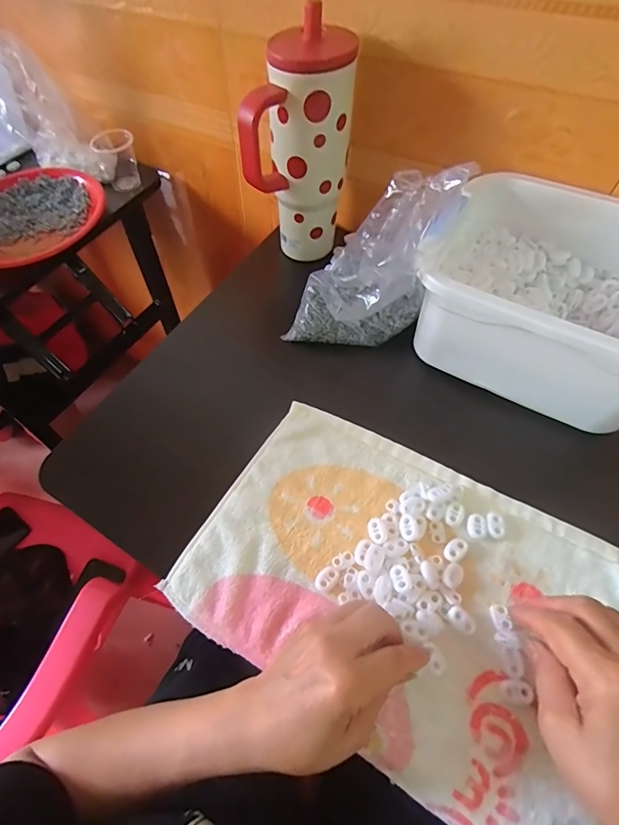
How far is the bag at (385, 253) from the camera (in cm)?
42.9
